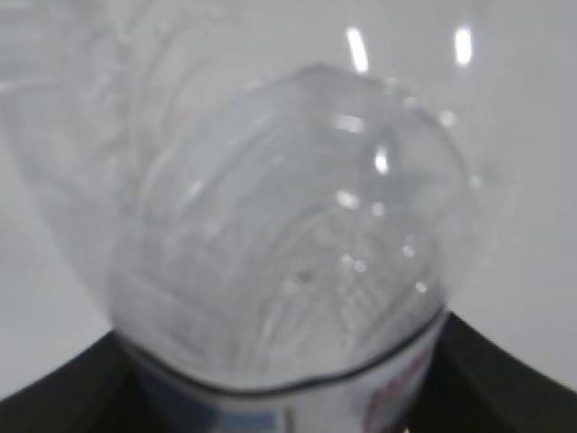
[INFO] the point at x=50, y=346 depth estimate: 30.2 centimetres
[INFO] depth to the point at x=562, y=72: 29.3 centimetres
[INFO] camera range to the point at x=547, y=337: 27.6 centimetres
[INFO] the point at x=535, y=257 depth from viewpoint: 28.7 centimetres
